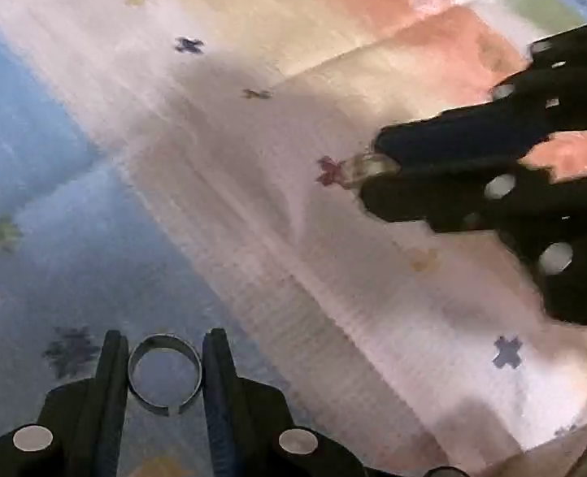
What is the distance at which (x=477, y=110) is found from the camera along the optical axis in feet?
0.48

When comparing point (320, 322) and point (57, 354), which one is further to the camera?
point (320, 322)

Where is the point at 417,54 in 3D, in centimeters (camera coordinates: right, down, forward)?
(8.6, -11.7, 30.6)

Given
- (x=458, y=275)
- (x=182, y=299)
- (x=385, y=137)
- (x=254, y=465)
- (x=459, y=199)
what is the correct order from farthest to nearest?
(x=458, y=275), (x=182, y=299), (x=385, y=137), (x=459, y=199), (x=254, y=465)

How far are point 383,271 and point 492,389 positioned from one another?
7.2 centimetres

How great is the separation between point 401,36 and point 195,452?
11.02 inches

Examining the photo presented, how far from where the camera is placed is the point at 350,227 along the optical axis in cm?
22.5

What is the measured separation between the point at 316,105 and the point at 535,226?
0.17 m

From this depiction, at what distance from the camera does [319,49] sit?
0.29 m

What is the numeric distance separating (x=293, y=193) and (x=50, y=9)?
200 mm

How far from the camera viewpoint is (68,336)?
173 millimetres

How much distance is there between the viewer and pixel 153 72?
0.25 meters

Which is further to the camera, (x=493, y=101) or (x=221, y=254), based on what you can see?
(x=221, y=254)

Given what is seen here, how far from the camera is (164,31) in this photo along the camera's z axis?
0.27 meters

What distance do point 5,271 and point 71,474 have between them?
0.14 metres

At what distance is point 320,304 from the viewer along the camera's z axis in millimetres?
203

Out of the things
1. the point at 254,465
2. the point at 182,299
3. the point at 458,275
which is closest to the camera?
the point at 254,465

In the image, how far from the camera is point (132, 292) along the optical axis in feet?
0.62

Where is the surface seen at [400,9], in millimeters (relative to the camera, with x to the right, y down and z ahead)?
(86, -164, 336)

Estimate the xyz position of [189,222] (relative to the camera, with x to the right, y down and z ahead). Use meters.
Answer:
(-0.044, -0.007, 0.208)

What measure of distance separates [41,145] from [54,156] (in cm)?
1.1

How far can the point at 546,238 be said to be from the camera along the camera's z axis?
0.11 m

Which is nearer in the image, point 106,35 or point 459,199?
point 459,199
